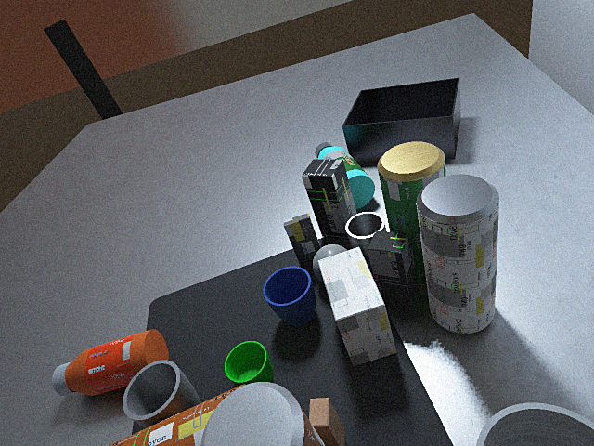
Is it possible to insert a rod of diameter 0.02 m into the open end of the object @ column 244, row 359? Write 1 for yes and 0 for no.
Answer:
1
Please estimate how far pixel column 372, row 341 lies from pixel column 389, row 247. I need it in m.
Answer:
0.08
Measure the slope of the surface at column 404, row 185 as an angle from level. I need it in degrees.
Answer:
89
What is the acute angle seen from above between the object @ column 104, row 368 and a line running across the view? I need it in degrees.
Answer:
8
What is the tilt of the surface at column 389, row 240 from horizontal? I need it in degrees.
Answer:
0
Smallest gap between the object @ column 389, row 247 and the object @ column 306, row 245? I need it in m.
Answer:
0.08
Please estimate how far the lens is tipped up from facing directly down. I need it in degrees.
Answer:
52
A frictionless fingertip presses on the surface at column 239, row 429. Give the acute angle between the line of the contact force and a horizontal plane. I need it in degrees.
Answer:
90
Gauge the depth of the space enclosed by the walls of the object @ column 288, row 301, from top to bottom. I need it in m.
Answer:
0.04
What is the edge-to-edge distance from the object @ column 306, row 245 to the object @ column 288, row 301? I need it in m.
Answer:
0.04
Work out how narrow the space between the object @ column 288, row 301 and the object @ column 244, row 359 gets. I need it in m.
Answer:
0.03
